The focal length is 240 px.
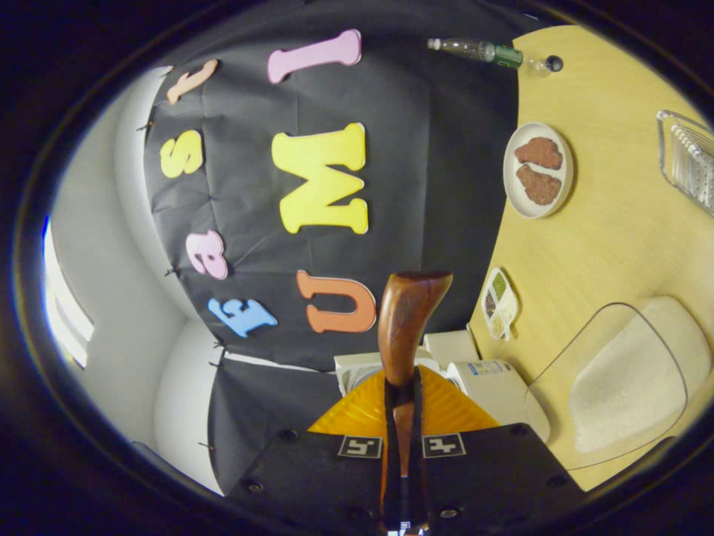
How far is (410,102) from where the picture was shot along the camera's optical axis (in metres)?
0.464

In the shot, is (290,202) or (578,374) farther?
(290,202)

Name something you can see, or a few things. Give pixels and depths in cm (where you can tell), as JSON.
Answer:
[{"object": "bottle", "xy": [494, 52]}, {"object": "metal chopstick holder", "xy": [710, 174]}, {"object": "plate", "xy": [538, 179], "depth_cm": 32.5}, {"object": "wooden spoon", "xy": [404, 327], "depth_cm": 9.8}, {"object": "rice cooker", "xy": [442, 372]}]

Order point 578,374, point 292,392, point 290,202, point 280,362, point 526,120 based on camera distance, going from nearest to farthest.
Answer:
point 578,374, point 526,120, point 290,202, point 292,392, point 280,362

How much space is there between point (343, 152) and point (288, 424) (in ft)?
4.197

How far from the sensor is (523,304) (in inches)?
17.04

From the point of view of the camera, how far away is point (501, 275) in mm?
510

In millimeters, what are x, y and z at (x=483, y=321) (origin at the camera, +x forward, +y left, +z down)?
(643, -380, 188)

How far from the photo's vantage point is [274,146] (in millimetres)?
624

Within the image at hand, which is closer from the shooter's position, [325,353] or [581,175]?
[581,175]

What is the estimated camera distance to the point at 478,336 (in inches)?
26.40

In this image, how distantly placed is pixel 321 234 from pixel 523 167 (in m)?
0.610

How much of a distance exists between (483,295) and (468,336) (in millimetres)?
166

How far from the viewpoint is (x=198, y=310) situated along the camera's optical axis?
109.4 cm

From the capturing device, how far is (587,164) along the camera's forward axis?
0.635 feet

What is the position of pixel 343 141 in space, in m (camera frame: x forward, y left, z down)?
(0.579, 0.053, -0.393)

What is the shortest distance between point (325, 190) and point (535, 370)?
746 millimetres

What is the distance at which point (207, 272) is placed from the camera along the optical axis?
94.1 centimetres
